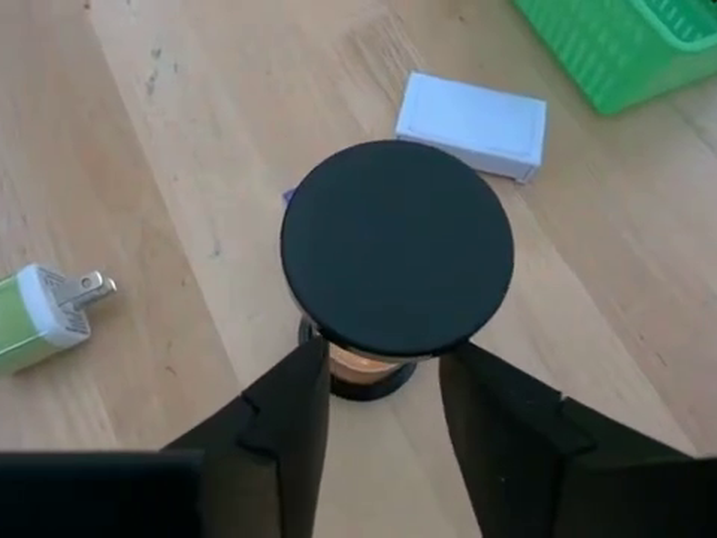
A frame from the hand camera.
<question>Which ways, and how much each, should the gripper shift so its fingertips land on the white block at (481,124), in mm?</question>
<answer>Should be 50 mm to the right, 42 mm up and 118 mm forward.</answer>
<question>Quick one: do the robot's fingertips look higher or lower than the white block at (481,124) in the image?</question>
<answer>In the image, the robot's fingertips appear lower than the white block at (481,124).</answer>
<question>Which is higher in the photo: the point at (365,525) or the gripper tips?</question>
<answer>The gripper tips are higher in the photo.</answer>
